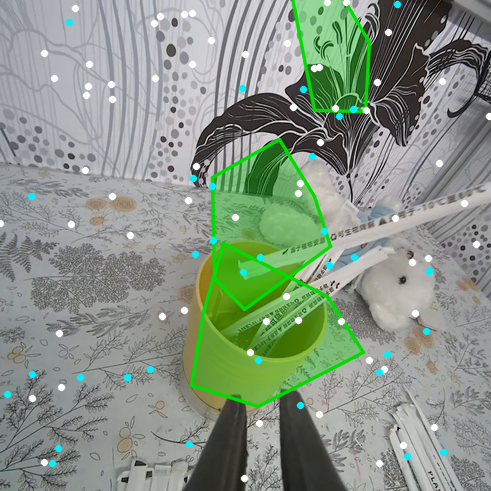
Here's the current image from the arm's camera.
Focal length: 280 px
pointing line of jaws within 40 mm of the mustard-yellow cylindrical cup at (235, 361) nope
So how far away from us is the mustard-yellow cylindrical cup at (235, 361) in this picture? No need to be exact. 201 mm
